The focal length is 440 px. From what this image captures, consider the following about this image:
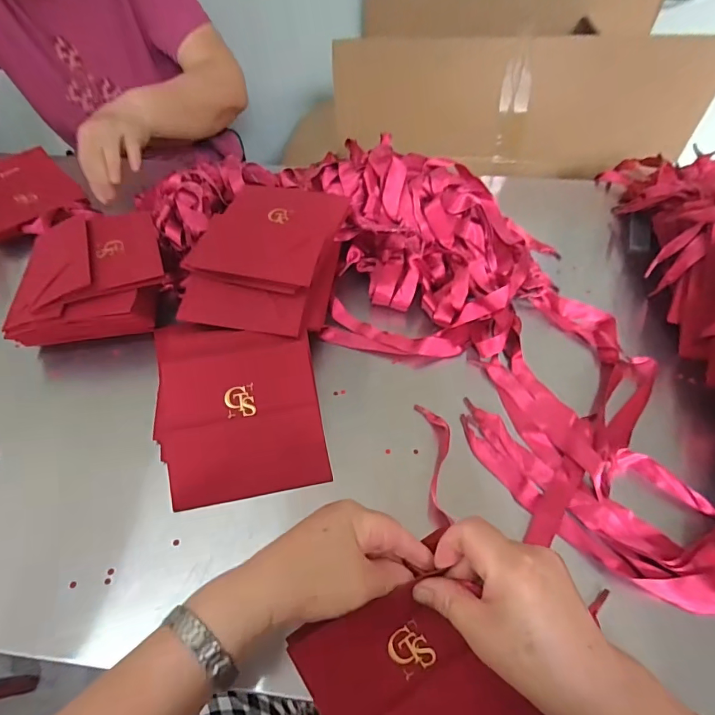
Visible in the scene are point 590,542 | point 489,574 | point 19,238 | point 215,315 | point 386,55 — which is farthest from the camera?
point 386,55

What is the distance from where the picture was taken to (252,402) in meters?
0.409

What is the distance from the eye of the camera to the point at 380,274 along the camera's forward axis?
528 millimetres

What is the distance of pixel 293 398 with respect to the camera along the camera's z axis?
0.420m

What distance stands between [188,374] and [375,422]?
0.631 feet

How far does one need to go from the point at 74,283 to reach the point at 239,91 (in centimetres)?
52.0

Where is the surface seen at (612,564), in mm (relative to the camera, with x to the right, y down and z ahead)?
(200, 164, 347)

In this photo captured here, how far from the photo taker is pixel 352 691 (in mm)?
277

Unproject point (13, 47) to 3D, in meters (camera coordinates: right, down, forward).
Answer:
(-0.602, -0.539, 0.773)

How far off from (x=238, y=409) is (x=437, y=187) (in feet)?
1.122

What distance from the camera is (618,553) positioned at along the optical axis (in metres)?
0.353

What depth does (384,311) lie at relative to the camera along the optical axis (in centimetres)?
52.7

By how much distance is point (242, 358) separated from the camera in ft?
1.442

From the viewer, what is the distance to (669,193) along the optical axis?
57.7cm

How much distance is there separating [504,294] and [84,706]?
0.481 metres

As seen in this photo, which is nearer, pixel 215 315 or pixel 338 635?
pixel 338 635

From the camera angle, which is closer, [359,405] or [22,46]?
[359,405]

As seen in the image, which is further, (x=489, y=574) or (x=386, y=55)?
(x=386, y=55)

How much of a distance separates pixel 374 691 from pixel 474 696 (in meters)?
0.068

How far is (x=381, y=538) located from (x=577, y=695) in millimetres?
128

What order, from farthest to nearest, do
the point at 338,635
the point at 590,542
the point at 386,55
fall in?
1. the point at 386,55
2. the point at 590,542
3. the point at 338,635

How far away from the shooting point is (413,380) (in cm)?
47.4

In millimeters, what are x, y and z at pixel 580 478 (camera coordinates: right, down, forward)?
(194, 107, 389)
